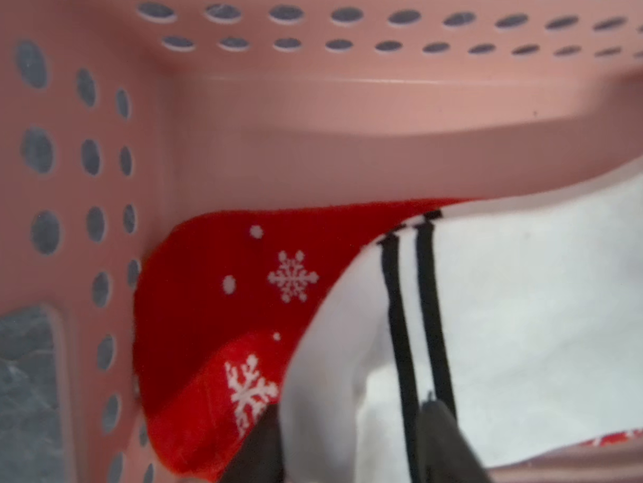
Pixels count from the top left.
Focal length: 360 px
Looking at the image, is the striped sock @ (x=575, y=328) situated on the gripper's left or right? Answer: right
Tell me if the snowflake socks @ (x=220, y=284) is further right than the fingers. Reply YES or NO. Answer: NO
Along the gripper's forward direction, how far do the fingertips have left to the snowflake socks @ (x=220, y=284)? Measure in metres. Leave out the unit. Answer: 0.029
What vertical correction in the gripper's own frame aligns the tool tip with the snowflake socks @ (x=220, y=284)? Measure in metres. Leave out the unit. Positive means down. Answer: -0.022
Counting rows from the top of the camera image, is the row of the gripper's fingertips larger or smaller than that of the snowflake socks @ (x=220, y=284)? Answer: larger
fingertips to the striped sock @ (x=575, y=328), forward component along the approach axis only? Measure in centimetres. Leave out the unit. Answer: 3.3
